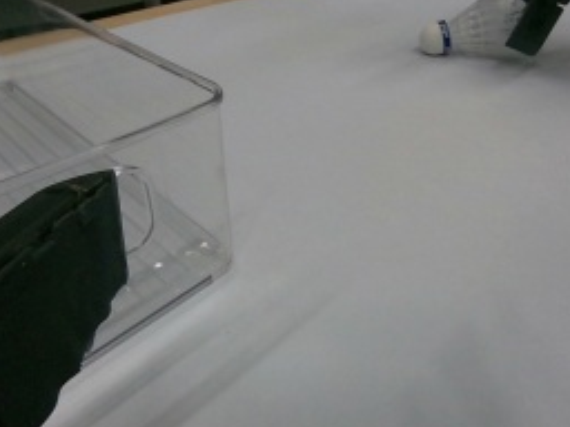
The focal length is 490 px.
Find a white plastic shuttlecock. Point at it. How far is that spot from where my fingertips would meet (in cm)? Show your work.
Where the fingertips would meet: pixel (357, 205), depth ≈ 11.4 cm
White plastic shuttlecock: pixel (475, 34), depth ≈ 39.7 cm
Forward = object depth − fingertip depth = 39.7 − 11.4 = 28.3 cm
Right of the fingertips ≈ 12.1 cm
Down from the fingertips ≈ -12.3 cm
Total distance = √(forward² + right² + down²) = √(28.3² + 12.1² + (-12.3)²) = 33.1 cm
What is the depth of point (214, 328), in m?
0.177
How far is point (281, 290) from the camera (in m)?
0.193
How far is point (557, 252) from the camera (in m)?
0.215
